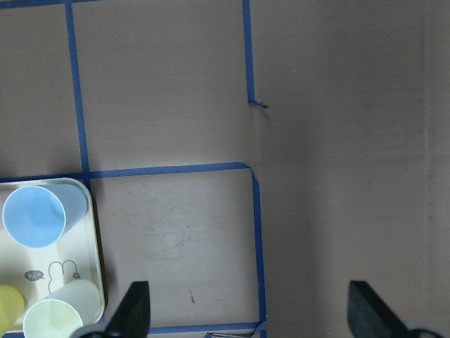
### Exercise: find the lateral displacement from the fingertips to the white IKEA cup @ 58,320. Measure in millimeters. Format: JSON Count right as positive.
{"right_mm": -252}

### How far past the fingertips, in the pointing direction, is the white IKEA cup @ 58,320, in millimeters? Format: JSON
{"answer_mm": 278}

